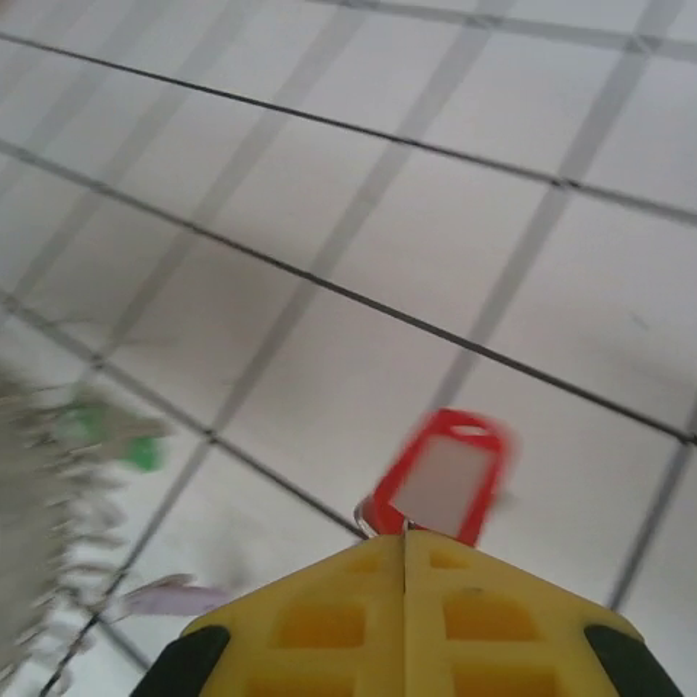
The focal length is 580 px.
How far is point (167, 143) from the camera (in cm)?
39.8
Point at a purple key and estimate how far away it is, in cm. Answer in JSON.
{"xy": [167, 594], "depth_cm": 26.6}
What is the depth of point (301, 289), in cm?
31.4
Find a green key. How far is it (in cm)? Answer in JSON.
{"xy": [128, 439], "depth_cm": 30.9}
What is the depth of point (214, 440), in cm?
29.3
